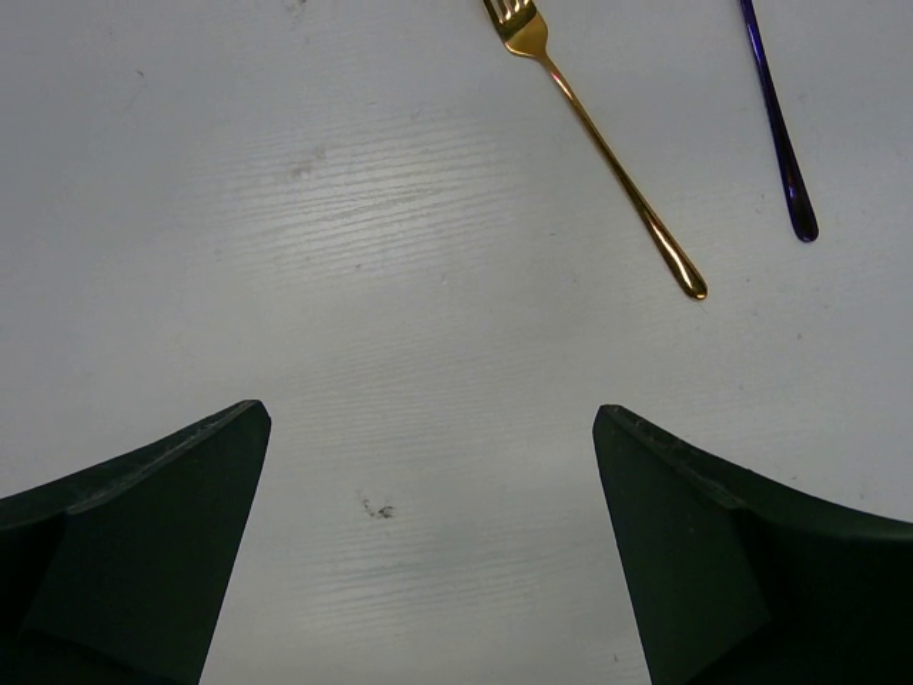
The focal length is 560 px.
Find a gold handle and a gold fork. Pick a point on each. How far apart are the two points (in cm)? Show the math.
Gold handle: pixel (686, 271), depth ≈ 28.4 cm
Gold fork: pixel (521, 27), depth ≈ 28.5 cm
Gap in the image plane ≈ 15.2 cm
Depth gap = 28.5 - 28.4 = 0.1 cm
Total distance = √(gap in the image plane² + depth gap²) = √(15.2² + 0.1²) = 15.2 cm
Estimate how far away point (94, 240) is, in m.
0.299
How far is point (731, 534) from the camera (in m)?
0.078
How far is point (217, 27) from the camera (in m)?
0.294
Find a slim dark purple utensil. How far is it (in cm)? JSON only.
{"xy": [793, 186], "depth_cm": 28.1}
